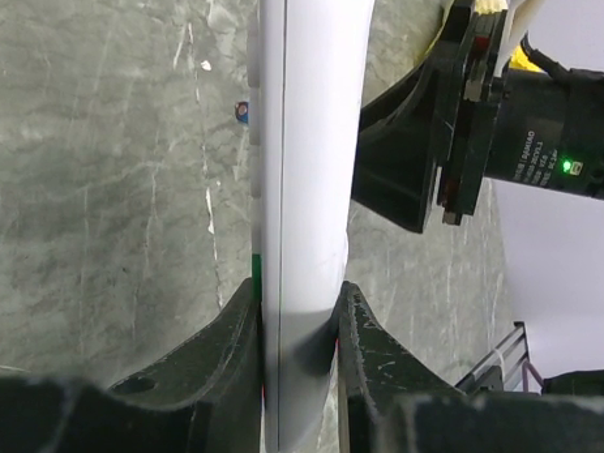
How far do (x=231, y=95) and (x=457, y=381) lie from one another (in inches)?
15.13

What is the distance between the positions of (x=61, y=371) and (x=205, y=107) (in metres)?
0.141

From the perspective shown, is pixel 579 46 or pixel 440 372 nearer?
pixel 440 372

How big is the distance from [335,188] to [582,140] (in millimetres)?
179

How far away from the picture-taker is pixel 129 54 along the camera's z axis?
0.228 m

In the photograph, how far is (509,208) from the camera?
77.8cm

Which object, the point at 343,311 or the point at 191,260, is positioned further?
the point at 191,260

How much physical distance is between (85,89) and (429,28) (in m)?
0.473

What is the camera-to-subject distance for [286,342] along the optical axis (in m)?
0.116

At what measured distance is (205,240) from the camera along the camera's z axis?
252 mm

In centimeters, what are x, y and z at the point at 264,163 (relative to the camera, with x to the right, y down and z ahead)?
(-0.7, -1.2, 9.7)

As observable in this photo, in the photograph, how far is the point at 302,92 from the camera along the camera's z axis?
8.8 cm

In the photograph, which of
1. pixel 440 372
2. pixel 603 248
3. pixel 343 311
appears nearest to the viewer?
pixel 343 311

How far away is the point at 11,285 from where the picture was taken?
6.93 inches

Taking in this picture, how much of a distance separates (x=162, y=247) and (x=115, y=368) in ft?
0.181

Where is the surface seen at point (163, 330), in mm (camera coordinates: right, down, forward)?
(-60, 45, 224)

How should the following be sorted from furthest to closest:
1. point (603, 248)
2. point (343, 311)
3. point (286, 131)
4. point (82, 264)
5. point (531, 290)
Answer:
1. point (531, 290)
2. point (603, 248)
3. point (82, 264)
4. point (343, 311)
5. point (286, 131)

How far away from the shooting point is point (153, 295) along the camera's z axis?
0.223 m

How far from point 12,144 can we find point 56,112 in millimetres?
22

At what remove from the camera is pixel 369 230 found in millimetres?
395

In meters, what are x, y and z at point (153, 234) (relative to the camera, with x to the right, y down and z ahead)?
(-0.065, 0.003, 0.227)

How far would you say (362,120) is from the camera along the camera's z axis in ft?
1.012

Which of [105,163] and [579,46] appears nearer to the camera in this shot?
[105,163]
